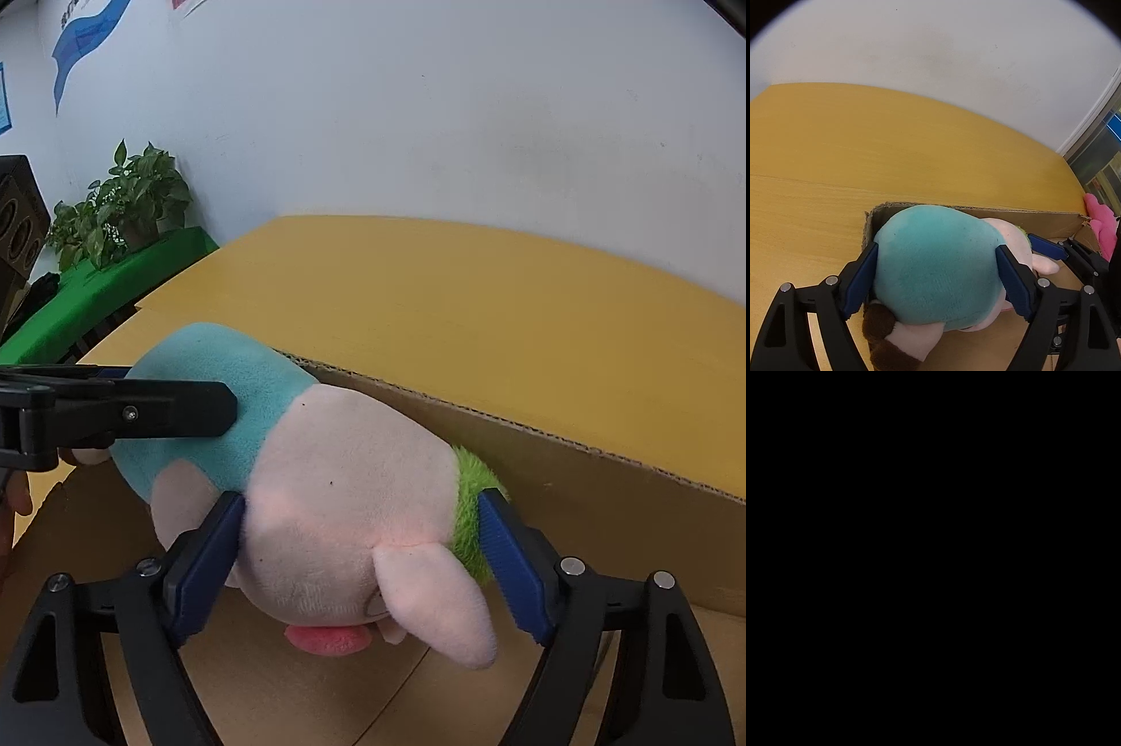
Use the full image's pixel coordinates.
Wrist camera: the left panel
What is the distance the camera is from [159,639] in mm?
45

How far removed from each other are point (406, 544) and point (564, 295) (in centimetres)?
36.4

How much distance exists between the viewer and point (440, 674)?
0.120 metres

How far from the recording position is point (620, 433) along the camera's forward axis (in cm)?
21.2

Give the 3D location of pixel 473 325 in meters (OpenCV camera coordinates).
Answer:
(0.097, -0.046, 0.328)

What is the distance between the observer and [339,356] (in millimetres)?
318

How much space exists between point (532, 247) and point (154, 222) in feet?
2.981

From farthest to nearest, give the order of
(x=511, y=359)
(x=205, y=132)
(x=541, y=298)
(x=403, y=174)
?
(x=205, y=132), (x=403, y=174), (x=541, y=298), (x=511, y=359)

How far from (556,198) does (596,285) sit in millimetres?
178

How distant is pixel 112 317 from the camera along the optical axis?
76.8cm

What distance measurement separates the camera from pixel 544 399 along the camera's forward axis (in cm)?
24.8

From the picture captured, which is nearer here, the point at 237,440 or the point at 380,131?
the point at 237,440

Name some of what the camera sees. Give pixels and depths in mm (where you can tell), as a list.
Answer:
- box floor (301, 701)
- potted plant (130, 201): 685 mm
- green tuft (468, 505): 105 mm

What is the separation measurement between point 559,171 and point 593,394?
0.376m

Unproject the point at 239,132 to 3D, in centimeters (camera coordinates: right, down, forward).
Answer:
(-29.8, -56.3, 63.4)

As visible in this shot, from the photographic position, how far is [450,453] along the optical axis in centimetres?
11.6

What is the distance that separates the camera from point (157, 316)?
464mm

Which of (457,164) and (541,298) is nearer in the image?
(541,298)
